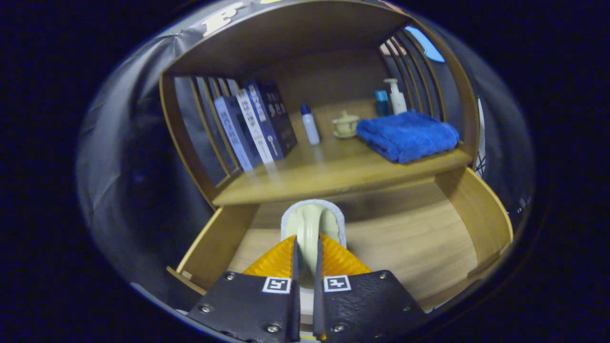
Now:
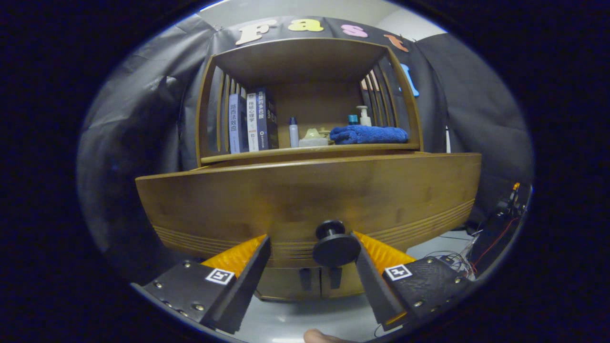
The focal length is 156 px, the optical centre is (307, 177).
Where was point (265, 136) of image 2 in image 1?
[276, 142]
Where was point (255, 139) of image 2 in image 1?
[265, 146]
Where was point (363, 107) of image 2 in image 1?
[392, 81]
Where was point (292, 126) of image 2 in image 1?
[306, 117]
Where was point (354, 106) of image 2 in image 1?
[380, 79]
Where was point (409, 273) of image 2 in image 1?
on the gripper
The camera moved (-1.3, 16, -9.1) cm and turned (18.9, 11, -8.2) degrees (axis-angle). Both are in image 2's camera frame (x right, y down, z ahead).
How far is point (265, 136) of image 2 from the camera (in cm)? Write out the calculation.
Same point in image 1: (276, 142)
Lens distortion: too large to triangulate
Estimated depth: about 47.6 cm
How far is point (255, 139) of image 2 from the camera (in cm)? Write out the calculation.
Same point in image 1: (265, 146)
Lens distortion: too large to triangulate
Estimated depth: about 47.8 cm
